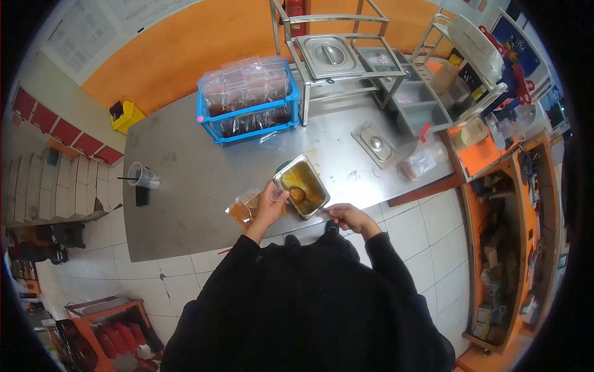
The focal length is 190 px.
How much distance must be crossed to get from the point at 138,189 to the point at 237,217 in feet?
1.603

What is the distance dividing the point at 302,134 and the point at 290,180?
200 mm

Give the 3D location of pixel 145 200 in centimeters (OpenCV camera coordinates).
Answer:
(-58.7, 6.6, 64.3)

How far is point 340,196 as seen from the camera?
2.011 ft

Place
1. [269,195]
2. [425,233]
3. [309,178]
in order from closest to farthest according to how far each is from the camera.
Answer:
[269,195] → [309,178] → [425,233]

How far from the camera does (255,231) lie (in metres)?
0.447

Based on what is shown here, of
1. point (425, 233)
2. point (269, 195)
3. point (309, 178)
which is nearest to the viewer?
point (269, 195)

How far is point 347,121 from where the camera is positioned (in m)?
0.664

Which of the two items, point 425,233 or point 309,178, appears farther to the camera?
point 425,233

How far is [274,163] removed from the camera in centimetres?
64.4

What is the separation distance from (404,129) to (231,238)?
2.547 ft

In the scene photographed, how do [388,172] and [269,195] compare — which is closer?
[269,195]

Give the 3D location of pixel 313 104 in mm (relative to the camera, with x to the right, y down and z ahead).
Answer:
(123, -349, 767)

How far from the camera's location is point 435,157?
540mm

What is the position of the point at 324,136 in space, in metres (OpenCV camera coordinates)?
(0.142, -0.172, 0.660)

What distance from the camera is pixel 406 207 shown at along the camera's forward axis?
1326 millimetres

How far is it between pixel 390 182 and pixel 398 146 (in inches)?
6.24

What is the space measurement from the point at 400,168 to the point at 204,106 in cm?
70.3

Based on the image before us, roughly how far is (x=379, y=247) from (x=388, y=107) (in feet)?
1.796

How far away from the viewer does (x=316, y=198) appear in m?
0.568

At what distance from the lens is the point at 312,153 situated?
2.135 feet

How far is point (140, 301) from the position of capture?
3.856 ft
